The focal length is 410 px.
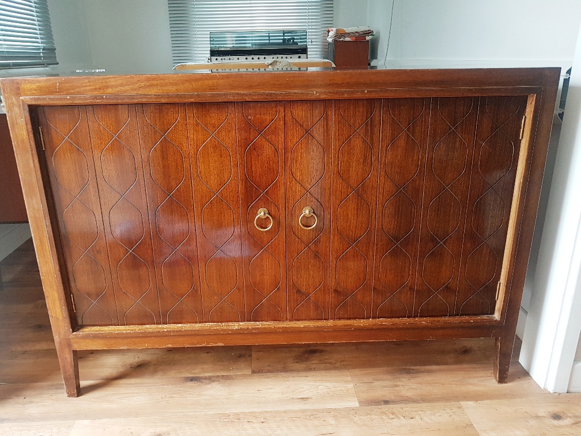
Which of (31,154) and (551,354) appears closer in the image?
(31,154)

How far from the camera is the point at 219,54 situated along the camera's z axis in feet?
7.13

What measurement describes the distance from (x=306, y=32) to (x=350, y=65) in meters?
0.79

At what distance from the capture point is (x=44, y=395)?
1124 mm

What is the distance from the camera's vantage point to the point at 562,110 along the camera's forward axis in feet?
3.54

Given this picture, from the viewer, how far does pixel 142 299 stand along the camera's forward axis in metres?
1.07

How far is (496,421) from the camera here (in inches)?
40.4

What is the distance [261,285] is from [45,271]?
1.76 ft

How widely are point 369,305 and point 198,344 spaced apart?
1.54 ft

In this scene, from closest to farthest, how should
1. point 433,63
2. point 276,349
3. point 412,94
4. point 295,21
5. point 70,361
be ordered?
point 412,94
point 70,361
point 276,349
point 433,63
point 295,21

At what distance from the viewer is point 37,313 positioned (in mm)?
1521

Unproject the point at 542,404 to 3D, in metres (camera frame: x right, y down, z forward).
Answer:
(0.66, 0.49, 1.08)

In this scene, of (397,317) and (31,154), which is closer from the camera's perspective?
(31,154)

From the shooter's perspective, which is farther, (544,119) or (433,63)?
(433,63)

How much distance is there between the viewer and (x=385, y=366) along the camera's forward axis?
1.23 meters

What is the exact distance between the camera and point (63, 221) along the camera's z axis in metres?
1.00

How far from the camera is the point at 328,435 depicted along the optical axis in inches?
38.9

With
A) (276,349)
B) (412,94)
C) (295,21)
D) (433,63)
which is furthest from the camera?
(295,21)

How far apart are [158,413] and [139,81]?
82 centimetres

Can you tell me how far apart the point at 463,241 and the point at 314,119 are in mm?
490

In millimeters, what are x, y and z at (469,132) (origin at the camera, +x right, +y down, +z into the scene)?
(419, -200, 963)

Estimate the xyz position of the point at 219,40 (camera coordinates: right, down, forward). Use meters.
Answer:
(-0.52, -1.30, 3.01)

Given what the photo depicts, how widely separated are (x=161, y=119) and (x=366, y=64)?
6.28 ft
